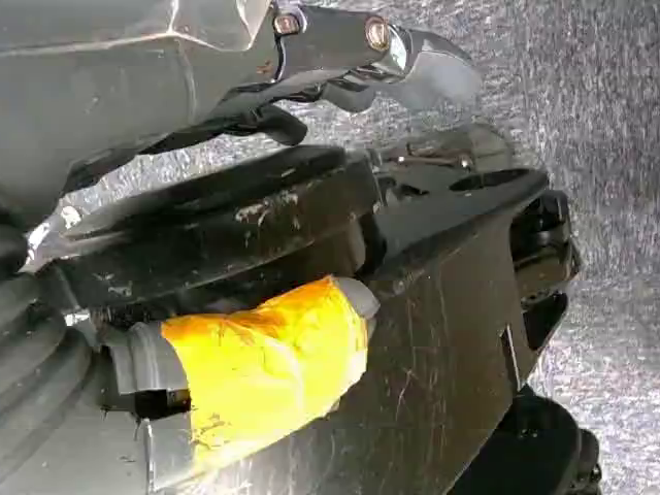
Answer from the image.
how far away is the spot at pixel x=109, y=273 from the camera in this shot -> ~141 millimetres.
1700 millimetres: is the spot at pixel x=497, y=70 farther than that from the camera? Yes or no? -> No.
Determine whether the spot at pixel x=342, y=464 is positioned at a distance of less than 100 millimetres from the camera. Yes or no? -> No.
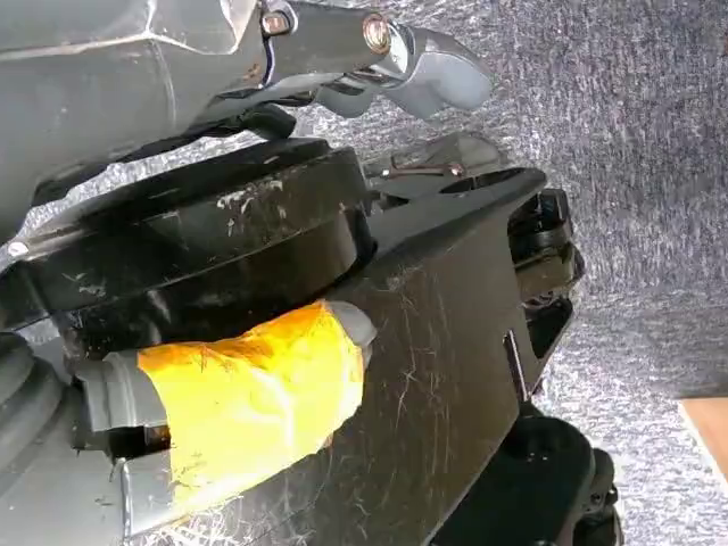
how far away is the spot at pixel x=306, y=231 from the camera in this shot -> ~165 millimetres.
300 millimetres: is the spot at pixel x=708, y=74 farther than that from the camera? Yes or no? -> Yes.
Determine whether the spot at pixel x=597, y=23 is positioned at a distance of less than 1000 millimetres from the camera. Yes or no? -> Yes.
